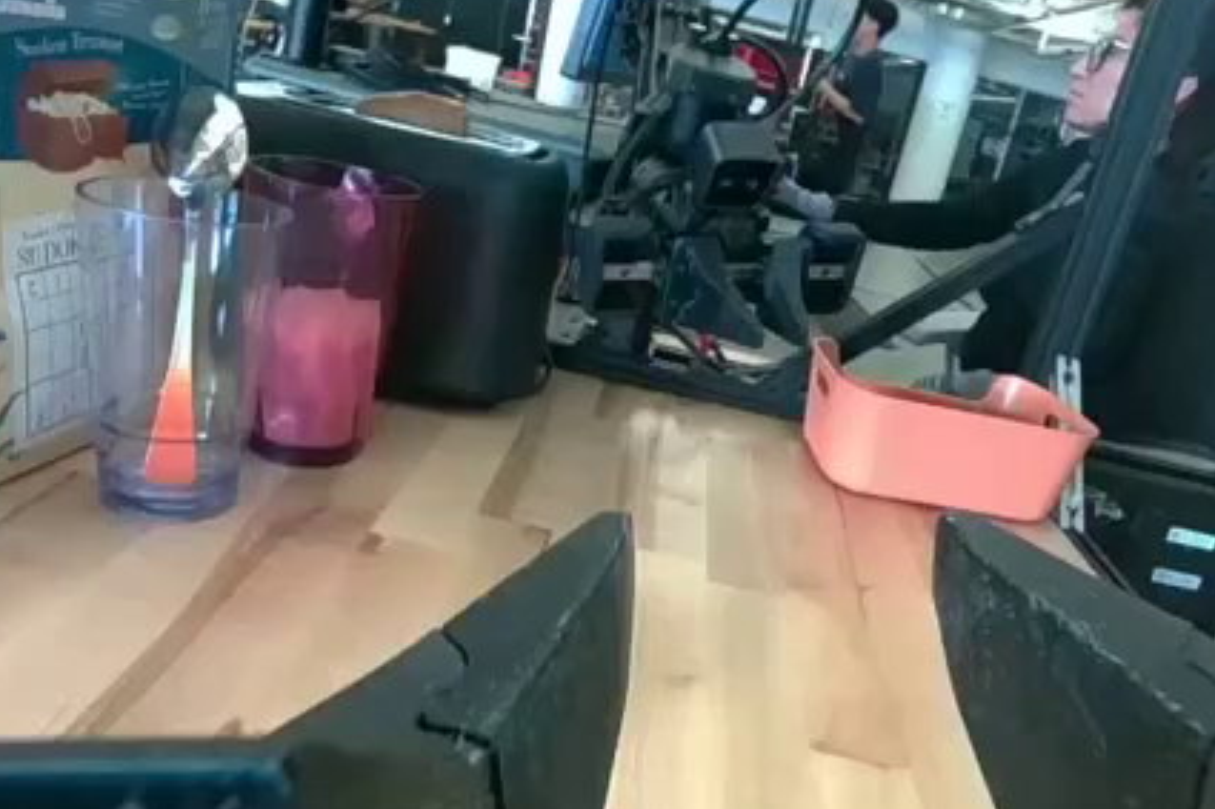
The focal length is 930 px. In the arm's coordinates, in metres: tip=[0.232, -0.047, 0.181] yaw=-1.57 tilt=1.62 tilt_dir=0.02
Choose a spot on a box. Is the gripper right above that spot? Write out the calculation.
Box: at (18, 4)
Spot straight below the gripper: below the image
Error right in the image ≈ -0.296 m
Error up in the image ≈ 0.286 m
Image right, in the arm's axes = (cos(yaw), sin(yaw)) = (cos(-1.57), sin(-1.57)) = (0.001, -1.000)
Image up, in the arm's axes = (-sin(yaw), cos(yaw)) = (1.000, 0.001)
Move = error right × image right + error up × image up = -0.296 × (0.001, -1.000) + 0.286 × (1.000, 0.001) = (0.286, 0.296) m
Goal = tip + move = (0.232, -0.047) + (0.286, 0.296) = (0.518, 0.249) m
Distance to move = √(0.286² + 0.296²) = 0.412 m
Lined up (within 0.02 m)? 0.412 ≥ 0.02, so no
